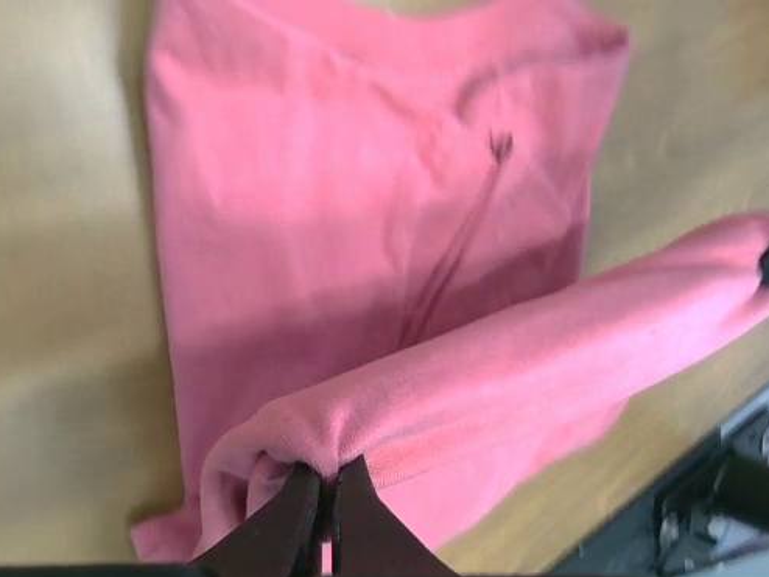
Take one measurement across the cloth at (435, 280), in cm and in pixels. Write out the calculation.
Real size ~ 23.9 cm
Edges: (162, 280), (758, 280)
Size in pixels = 758 - 162 = 596 px
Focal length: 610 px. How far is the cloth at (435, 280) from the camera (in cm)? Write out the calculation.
Depth = focal length * real size / size in pixels = 610 * 23.9 / 596 = 24.5 cm
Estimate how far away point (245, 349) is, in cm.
23.6
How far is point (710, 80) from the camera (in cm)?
38.8
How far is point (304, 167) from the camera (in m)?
0.23
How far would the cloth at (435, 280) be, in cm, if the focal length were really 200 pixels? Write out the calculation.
Depth = focal length * real size / size in pixels = 200 * 23.9 / 596 = 8.0 cm
